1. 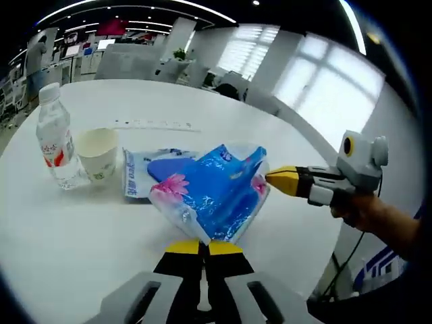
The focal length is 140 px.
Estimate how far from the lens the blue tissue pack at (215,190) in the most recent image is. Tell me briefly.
5.2 inches.
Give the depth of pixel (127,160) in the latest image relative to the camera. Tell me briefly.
Its depth is about 9.8 inches.
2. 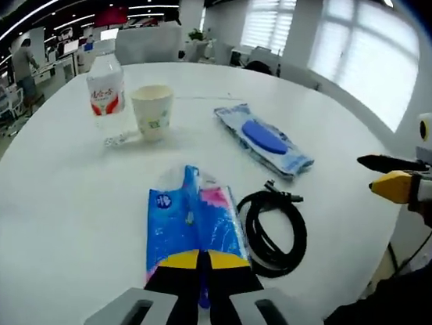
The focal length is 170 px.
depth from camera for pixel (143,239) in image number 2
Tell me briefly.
It's about 7.8 inches away.
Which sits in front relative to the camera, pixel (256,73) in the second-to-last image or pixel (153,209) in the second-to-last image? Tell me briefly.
Pixel (153,209) in the second-to-last image is the nearer one.
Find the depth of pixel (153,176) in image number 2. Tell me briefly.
Approximately 11.3 inches.
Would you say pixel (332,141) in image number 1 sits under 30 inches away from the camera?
no
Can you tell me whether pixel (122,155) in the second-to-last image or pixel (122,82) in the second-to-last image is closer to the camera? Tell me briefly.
pixel (122,155) in the second-to-last image
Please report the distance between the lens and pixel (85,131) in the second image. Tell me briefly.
15.3 inches, roughly.
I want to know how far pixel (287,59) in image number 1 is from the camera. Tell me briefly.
Somewhere near 70.5 inches.
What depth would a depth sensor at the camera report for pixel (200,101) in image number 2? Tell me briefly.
The depth is 23.3 inches.
